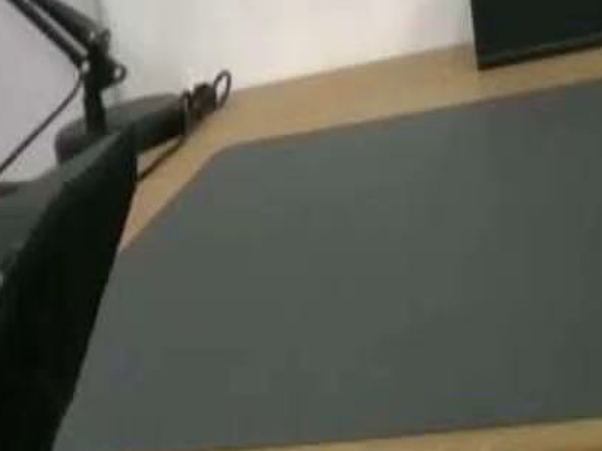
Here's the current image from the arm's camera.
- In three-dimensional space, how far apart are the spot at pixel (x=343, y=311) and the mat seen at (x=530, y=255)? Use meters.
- 0.097 metres
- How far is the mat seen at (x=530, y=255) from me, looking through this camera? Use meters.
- 0.355 metres
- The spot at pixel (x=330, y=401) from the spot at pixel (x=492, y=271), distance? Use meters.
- 0.104 metres
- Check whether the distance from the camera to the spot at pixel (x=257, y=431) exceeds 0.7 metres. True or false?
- false
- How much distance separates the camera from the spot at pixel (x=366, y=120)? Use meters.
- 0.648 metres
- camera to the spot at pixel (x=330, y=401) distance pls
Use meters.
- 0.302 metres
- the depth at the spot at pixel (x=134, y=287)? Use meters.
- 0.451 metres
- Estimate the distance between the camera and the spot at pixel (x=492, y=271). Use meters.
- 0.351 metres
